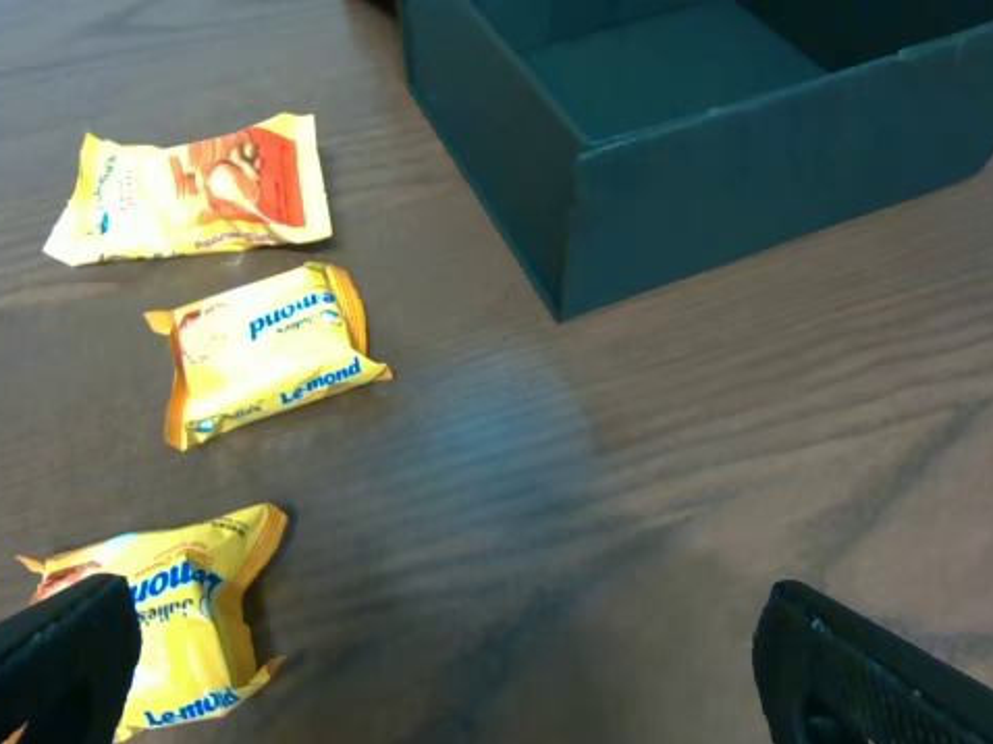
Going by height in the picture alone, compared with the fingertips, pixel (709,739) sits lower.
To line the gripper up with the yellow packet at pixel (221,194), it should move 9.1 centimeters left and 1.7 centimeters up.
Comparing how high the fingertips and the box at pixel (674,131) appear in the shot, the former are lower.
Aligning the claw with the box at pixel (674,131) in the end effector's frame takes 7.1 centimeters right and 4.9 centimeters up.
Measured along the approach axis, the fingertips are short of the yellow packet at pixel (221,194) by 21.4 centimeters.
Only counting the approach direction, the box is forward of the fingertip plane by 14.4 centimeters.
